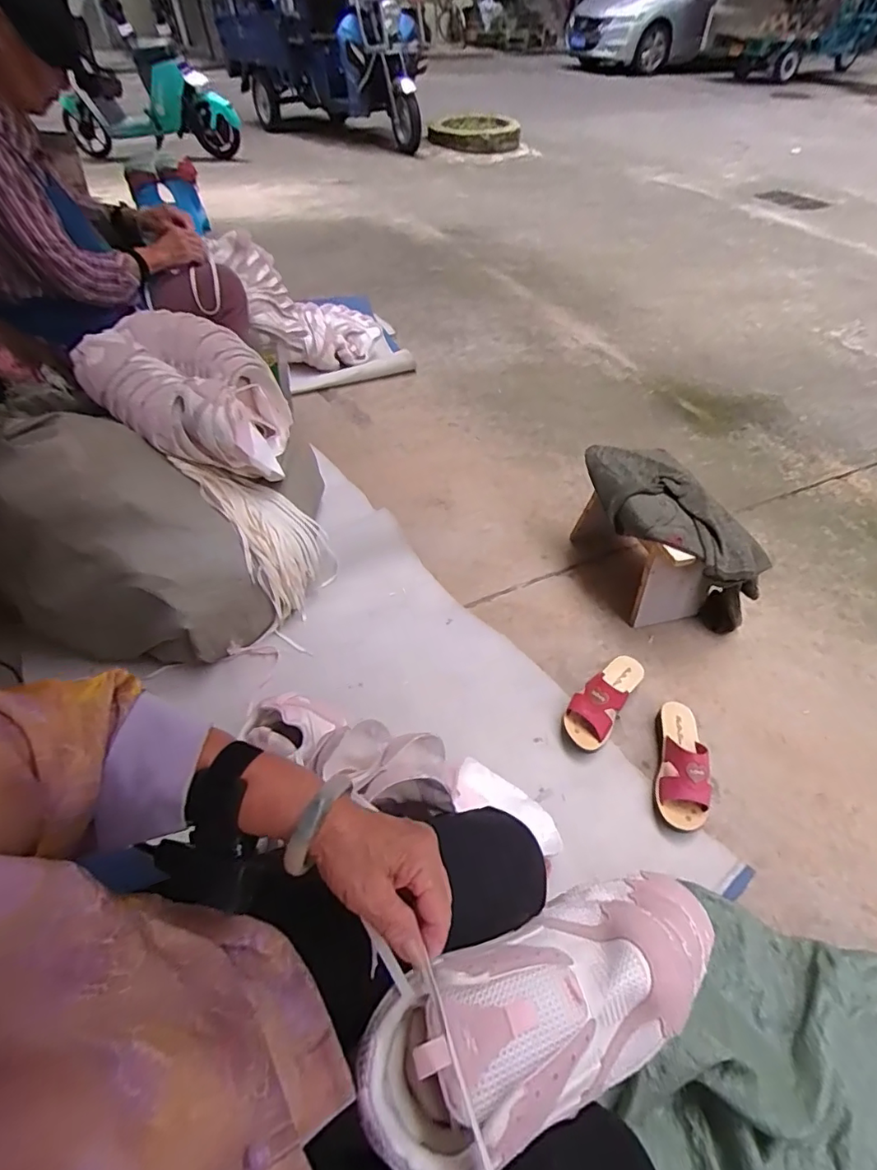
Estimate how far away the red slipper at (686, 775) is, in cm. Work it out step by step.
Edges: (685, 705), (681, 832)
Physical span across the view ≈ 22.1 cm
Span in the image = sqrt((685 - 681)^2 + (832 - 705)^2) = 127 px
Focal length ≈ 520 px
Distance from the camera = focal length * physical span / span in the image = 520 * 22.1 / 127 = 90.5 cm
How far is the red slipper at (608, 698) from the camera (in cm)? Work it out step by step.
Edges: (627, 655), (575, 746)
Physical span across the view ≈ 19.7 cm
Span in the image = sqrt((627 - 575)^2 + (746 - 655)^2) = 105 px
Distance from the camera = focal length * physical span / span in the image = 520 * 19.7 / 105 = 97.6 cm
